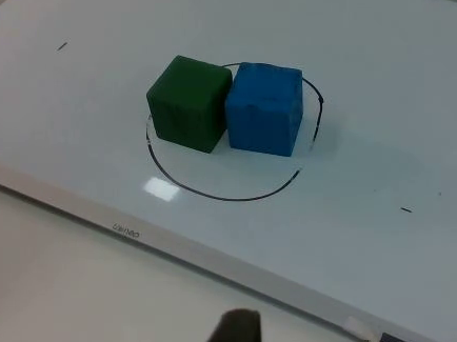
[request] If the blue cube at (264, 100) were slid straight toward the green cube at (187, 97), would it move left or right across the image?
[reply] left
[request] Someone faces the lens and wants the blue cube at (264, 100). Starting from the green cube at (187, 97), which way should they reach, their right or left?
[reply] left
